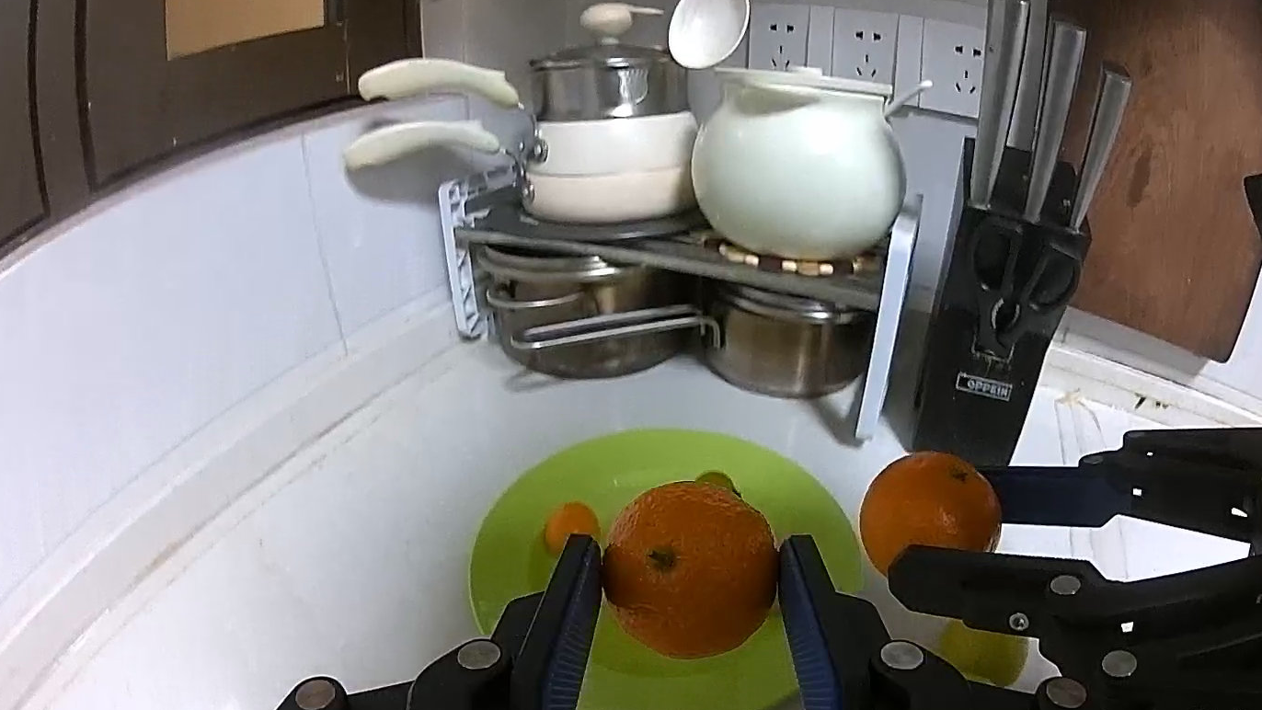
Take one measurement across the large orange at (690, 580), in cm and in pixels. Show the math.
Actual size: about 3.9 cm
Endpoints: (690, 482), (690, 658)
Size in pixels = 658 - 482 = 176 px
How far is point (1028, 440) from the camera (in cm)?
42.8
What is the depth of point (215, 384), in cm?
32.2
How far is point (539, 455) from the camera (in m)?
0.407
